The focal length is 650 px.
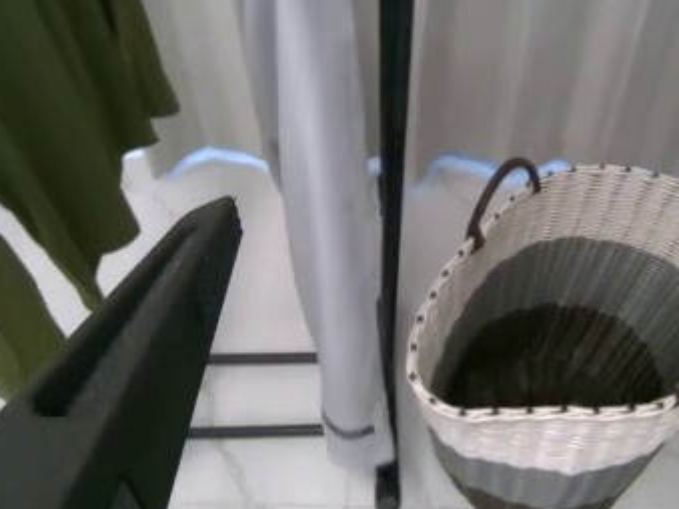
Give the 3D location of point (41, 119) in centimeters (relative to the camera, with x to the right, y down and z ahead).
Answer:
(-30.1, -13.9, 69.8)

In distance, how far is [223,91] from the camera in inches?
59.57

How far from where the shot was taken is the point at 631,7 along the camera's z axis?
120.4 centimetres

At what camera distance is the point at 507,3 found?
1.245 metres

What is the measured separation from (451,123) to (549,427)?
3.249 feet

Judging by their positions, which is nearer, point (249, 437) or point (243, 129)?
point (249, 437)

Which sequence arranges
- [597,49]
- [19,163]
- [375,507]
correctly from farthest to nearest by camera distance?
[597,49] > [375,507] > [19,163]

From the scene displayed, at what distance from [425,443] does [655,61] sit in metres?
0.923

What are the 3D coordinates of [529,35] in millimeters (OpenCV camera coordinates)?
(394, -458, 1287)

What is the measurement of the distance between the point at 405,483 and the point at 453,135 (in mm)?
832

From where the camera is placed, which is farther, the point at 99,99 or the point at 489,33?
the point at 489,33

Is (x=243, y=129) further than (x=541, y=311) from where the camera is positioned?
Yes

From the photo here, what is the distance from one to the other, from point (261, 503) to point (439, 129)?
89.5 cm

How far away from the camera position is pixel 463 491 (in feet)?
3.286

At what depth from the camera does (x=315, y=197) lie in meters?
0.517

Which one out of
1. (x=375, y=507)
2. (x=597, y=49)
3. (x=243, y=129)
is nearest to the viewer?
(x=375, y=507)

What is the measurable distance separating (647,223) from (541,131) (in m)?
0.621

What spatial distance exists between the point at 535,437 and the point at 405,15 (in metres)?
0.458

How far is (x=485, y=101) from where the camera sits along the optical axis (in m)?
1.449

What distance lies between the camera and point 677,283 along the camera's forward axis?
97.3 cm

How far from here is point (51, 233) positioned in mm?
716

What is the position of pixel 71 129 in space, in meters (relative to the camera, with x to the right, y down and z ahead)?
(-0.282, -0.134, 0.724)

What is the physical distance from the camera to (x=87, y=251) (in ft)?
2.636
